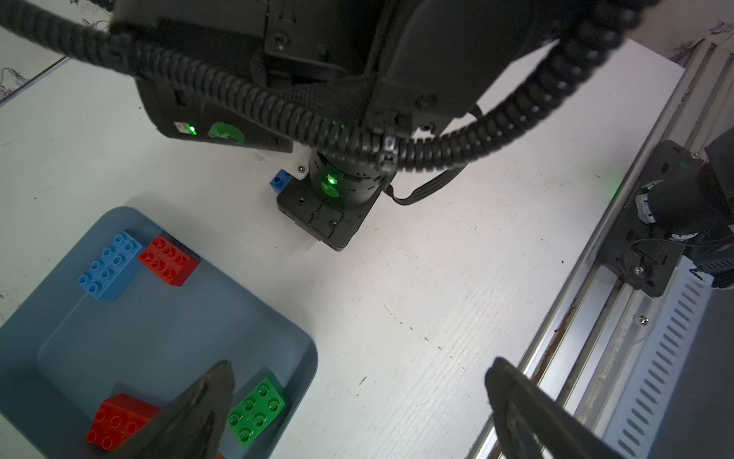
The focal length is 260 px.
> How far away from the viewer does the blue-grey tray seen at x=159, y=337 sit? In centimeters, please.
About 27.4 centimeters.
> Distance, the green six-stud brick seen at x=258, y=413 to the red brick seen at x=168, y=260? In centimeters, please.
Somewhere around 17.5 centimeters.
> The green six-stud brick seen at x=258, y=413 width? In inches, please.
Probably around 1.3 inches.
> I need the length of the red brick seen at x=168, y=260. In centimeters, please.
Roughly 5.2 centimeters at its longest.
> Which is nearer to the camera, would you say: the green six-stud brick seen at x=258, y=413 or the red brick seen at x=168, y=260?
The green six-stud brick, by the look of it.
